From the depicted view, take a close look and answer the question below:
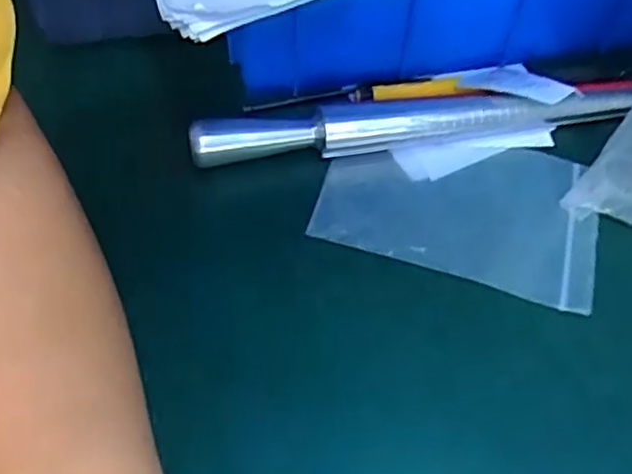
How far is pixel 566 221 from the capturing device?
1.090ft

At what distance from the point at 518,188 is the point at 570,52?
91 millimetres

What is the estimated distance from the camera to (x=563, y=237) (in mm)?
329

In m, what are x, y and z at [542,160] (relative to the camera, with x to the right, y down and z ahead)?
(0.107, -0.037, 0.346)

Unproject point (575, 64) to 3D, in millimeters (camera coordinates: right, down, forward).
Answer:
(137, -91, 381)

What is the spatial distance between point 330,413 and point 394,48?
0.597 ft

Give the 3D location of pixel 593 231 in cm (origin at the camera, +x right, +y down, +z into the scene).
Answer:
(12.4, -0.3, 33.1)

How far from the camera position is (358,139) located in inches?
13.48

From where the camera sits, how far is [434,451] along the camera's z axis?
0.893 ft

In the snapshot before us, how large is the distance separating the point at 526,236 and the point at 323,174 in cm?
9.6

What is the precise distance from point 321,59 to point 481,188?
0.334 feet

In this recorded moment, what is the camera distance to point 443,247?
0.32 m

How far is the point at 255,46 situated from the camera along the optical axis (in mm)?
352

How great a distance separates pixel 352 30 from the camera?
1.130 feet

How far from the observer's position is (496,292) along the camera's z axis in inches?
12.35

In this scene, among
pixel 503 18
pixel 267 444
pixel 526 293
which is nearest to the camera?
pixel 267 444

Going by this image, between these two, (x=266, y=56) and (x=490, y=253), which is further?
(x=266, y=56)

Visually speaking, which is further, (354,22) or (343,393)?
(354,22)

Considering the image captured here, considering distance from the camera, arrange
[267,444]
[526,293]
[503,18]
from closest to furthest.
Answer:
1. [267,444]
2. [526,293]
3. [503,18]

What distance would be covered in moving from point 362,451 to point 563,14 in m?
0.23

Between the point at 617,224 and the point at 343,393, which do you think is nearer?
the point at 343,393

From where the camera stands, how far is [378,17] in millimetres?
338

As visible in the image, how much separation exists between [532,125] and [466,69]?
0.158 ft
